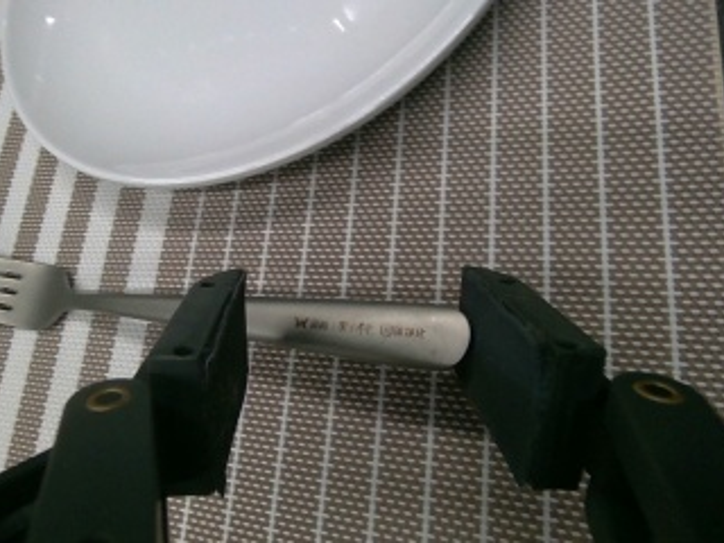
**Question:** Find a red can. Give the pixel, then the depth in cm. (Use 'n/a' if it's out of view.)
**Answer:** n/a

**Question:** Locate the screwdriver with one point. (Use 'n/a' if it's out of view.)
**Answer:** n/a

